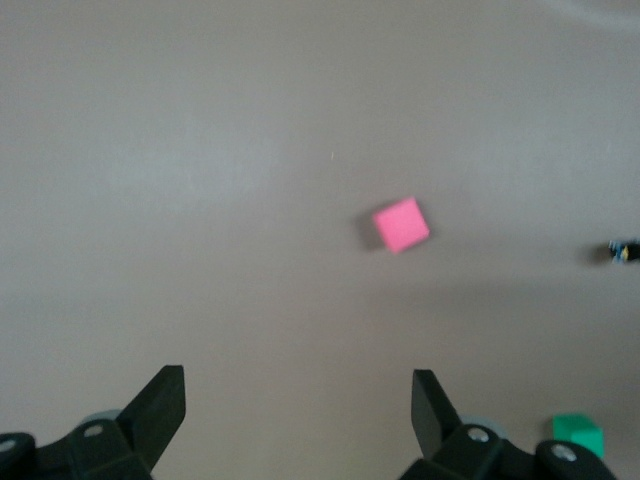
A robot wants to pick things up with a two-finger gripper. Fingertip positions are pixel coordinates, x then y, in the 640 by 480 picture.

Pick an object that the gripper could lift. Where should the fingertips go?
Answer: [[373, 236], [423, 212]]

